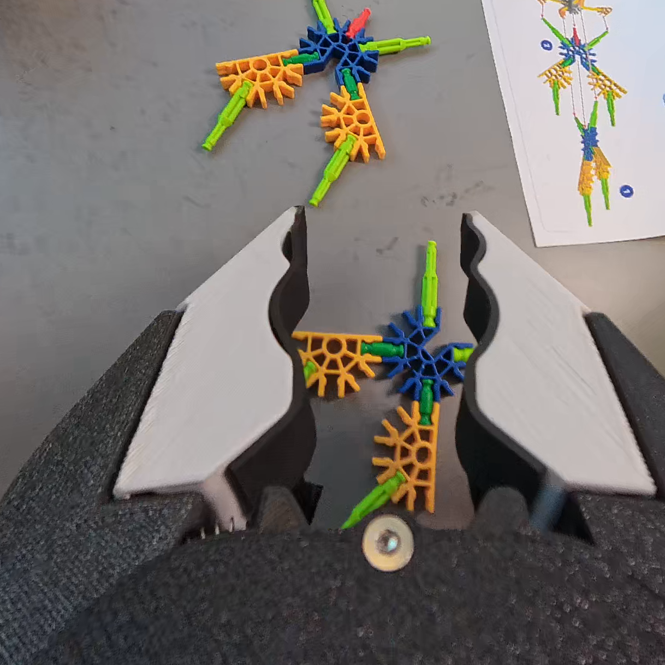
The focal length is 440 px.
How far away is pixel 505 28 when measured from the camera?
20.3 cm

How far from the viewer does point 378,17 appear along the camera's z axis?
200mm

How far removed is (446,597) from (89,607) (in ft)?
0.126

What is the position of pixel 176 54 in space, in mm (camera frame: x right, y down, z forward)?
(-71, -128, 193)

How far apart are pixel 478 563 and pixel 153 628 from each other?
35 mm

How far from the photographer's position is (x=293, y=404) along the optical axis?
0.253ft

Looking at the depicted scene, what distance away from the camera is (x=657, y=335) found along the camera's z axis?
187 millimetres

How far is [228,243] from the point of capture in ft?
0.606

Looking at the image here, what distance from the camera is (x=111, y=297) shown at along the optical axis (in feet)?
0.592

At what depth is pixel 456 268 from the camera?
0.614ft

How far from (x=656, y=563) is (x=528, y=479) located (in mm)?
17

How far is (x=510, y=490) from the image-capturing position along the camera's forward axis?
0.062 m

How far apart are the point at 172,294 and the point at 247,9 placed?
14.3cm

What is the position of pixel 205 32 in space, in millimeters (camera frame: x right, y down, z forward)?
(-60, -142, 195)

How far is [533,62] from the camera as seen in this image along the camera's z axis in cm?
20.1

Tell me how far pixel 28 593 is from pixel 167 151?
0.170 meters

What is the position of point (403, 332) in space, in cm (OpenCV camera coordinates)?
(3.0, -0.1, 18.2)
